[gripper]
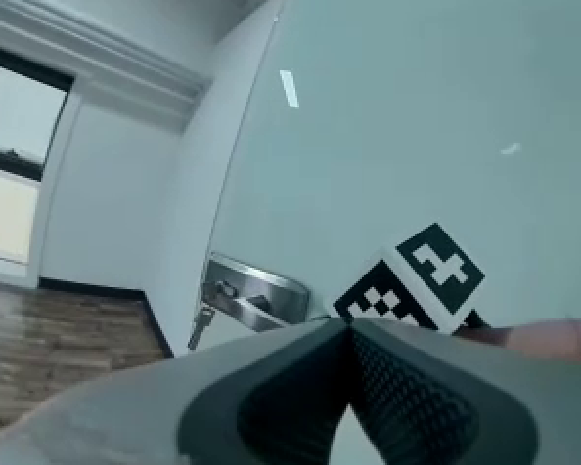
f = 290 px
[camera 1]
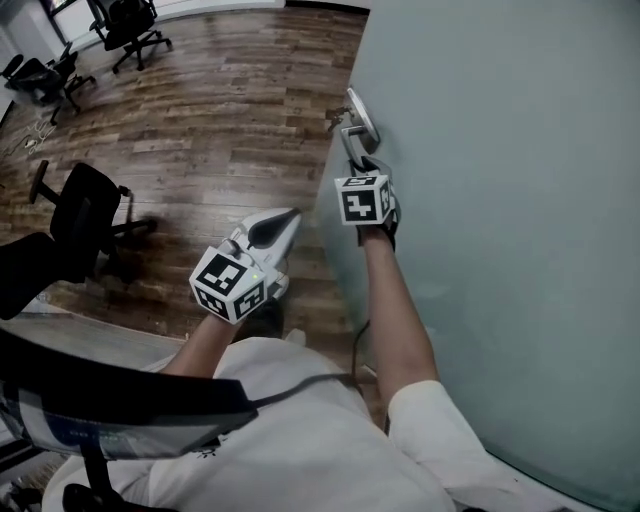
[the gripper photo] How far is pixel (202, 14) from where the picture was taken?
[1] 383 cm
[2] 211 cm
2
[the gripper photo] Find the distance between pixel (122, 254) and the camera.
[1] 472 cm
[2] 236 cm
2
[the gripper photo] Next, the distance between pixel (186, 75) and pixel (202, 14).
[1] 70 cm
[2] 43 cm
1
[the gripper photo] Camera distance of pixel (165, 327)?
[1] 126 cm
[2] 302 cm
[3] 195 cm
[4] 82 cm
3
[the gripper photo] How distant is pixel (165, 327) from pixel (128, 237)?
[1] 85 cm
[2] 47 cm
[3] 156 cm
1
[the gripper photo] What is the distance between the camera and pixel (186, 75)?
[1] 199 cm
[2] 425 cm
1
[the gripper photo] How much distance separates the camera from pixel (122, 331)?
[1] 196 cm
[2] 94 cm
1
